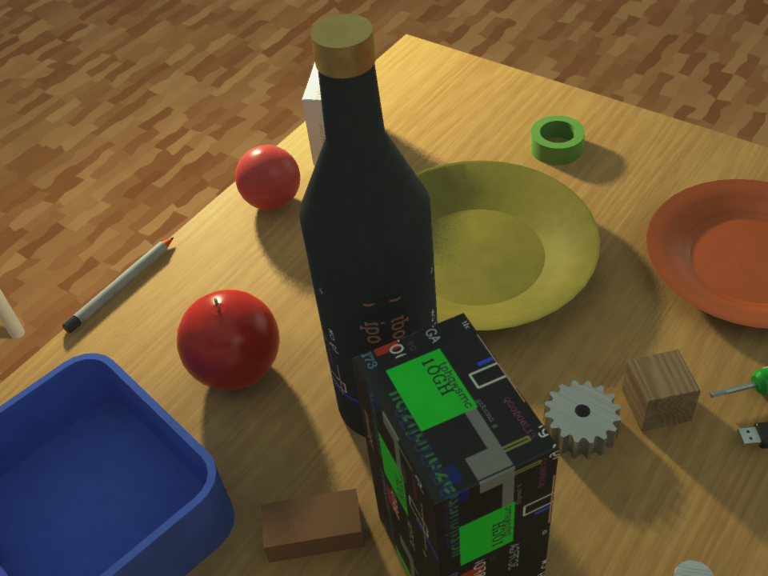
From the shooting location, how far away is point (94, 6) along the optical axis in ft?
8.671

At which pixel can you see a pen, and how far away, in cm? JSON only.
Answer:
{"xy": [116, 286], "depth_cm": 73.9}

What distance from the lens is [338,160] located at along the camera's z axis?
0.471 metres

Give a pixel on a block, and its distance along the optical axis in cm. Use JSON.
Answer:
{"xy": [311, 526], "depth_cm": 56.5}

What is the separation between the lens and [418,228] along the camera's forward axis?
49.8 cm

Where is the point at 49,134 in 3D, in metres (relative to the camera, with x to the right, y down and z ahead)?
(-0.833, -0.383, 2.232)

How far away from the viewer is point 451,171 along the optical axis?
0.783 metres

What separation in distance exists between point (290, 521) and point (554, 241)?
31.9 centimetres

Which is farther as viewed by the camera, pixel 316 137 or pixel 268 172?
pixel 316 137

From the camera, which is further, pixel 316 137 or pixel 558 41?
pixel 558 41

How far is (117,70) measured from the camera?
2.401 metres

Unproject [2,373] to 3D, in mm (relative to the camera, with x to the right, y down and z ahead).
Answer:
(-733, 163, 1720)

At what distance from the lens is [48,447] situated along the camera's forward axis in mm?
643

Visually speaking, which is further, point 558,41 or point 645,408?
point 558,41

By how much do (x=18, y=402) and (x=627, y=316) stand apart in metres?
0.444

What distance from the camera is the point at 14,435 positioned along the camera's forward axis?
619mm

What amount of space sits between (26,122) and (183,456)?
1.909m

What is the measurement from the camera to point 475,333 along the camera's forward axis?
1.530ft

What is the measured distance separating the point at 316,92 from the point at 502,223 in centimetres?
20.1
